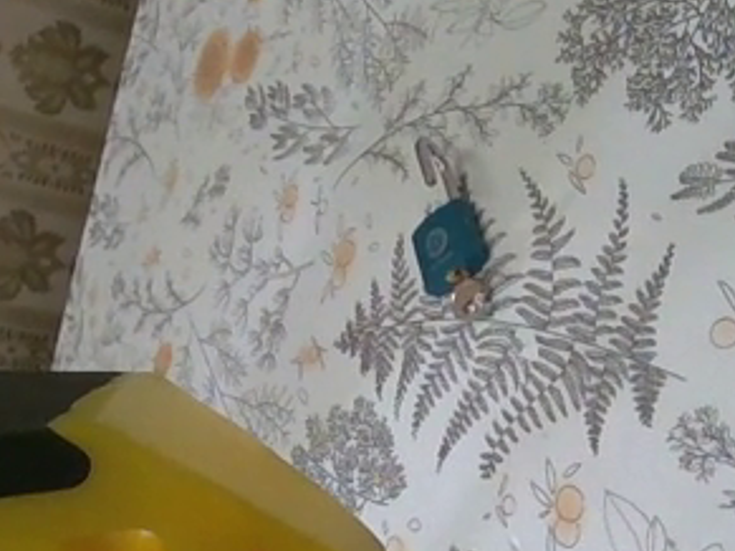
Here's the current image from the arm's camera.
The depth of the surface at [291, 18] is 476mm.
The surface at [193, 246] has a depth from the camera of 518mm.
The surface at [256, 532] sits 94mm from the camera.
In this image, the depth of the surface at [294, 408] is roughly 408mm.
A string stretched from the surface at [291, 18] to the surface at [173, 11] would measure 162mm.
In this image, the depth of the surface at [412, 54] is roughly 387mm.
